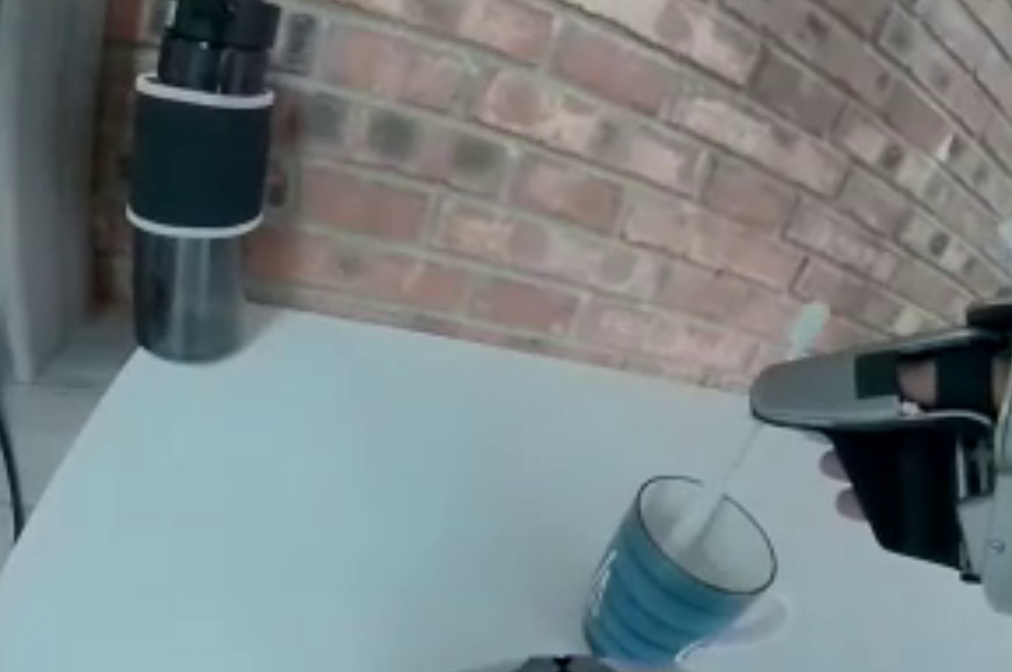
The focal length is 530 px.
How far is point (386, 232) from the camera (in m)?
0.44
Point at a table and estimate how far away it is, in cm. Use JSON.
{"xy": [323, 505], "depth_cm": 29.8}
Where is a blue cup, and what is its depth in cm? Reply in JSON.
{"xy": [677, 582], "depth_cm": 21.7}
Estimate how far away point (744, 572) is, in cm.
25.3
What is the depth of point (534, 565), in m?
0.33
